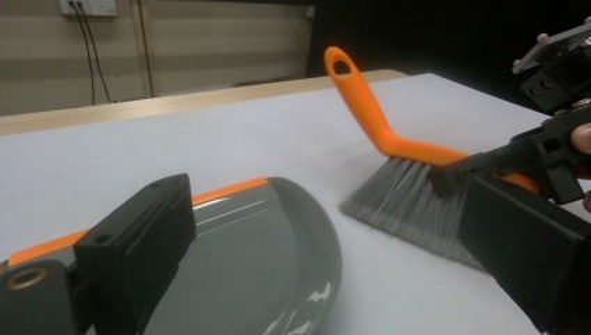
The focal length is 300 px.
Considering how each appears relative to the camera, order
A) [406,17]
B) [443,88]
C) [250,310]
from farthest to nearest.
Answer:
[406,17] > [443,88] > [250,310]

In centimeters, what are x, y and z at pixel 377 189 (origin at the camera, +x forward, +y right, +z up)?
(25.6, 7.0, -1.9)

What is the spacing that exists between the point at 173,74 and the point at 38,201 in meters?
1.297

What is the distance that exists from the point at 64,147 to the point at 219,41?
1.293m

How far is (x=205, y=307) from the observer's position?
0.168m

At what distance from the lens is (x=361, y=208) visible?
0.253 m

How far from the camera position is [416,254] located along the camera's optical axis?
0.729ft

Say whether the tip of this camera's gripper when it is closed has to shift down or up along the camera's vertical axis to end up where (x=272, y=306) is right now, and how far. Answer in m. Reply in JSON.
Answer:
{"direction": "down", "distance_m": 0.075}

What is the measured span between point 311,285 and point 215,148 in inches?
6.94

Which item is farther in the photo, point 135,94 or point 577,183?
point 135,94

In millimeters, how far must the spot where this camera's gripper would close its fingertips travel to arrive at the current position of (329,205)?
148

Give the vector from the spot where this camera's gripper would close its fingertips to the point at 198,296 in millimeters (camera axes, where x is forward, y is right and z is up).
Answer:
(60, -66, -68)

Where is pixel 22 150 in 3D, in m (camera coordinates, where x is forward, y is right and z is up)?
(0.265, -0.240, 0.015)

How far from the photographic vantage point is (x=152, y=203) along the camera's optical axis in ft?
0.225

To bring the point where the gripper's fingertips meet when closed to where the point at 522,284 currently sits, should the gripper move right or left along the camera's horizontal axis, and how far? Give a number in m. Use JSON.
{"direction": "right", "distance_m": 0.043}

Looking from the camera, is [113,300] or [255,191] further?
[255,191]

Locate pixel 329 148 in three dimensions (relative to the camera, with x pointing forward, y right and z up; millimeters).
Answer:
(337, 39, 20)

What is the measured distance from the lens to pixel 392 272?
0.206 meters

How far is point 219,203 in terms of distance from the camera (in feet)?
0.771

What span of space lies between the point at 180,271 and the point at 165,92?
138.5cm

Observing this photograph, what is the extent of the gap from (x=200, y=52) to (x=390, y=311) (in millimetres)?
1455

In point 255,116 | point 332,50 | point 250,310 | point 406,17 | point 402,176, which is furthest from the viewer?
point 406,17

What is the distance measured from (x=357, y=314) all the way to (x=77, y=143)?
289mm

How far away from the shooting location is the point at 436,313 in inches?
7.26

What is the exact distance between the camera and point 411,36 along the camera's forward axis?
1193 millimetres

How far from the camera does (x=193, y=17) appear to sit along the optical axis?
130.6 cm

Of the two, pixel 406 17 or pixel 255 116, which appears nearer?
pixel 255 116
